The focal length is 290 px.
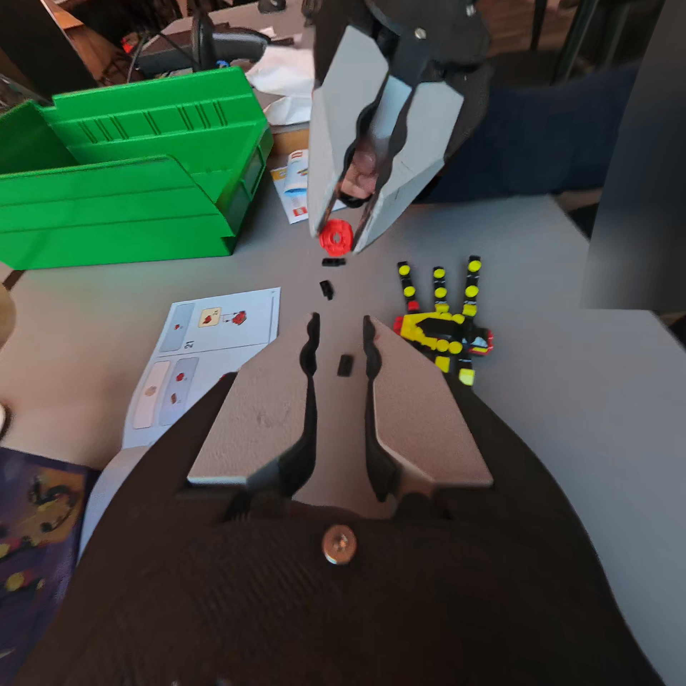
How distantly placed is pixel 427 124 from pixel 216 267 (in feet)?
0.755

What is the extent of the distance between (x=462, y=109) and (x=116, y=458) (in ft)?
0.938

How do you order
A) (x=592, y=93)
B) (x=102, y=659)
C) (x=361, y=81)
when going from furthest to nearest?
(x=592, y=93) > (x=361, y=81) > (x=102, y=659)

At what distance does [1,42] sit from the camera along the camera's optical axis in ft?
2.587

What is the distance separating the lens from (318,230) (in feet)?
0.407

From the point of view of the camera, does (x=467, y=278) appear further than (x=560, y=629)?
Yes

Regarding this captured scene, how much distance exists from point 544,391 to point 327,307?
167mm

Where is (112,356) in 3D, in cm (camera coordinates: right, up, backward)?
(-19.5, -1.1, -24.3)

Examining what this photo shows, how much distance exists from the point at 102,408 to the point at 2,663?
0.133m

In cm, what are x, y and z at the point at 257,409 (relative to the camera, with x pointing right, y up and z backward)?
(-2.4, -1.9, -8.1)

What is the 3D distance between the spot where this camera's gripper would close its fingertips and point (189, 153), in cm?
39.9

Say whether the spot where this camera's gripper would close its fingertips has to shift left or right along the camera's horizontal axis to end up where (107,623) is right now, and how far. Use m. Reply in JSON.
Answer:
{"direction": "left", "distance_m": 0.034}

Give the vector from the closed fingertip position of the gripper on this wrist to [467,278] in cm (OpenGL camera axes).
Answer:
(9.7, 3.5, -7.2)

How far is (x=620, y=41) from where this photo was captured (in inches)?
35.80

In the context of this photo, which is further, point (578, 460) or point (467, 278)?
point (467, 278)

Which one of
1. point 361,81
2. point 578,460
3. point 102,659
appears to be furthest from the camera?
point 578,460

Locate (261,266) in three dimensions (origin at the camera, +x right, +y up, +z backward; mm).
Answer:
(-81, 76, -285)

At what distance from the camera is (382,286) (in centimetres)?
25.1

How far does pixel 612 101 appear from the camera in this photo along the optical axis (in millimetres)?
255

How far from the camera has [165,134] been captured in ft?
1.231

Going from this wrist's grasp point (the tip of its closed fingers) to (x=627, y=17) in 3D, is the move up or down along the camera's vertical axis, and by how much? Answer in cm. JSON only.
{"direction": "up", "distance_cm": 97.2}

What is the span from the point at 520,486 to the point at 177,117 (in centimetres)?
49.7

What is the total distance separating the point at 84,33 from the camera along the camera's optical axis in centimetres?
159.3

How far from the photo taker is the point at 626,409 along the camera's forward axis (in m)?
0.172

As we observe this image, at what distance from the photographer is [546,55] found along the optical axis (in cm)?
100.3

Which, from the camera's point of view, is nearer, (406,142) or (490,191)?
(406,142)

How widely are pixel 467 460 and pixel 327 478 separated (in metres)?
0.122
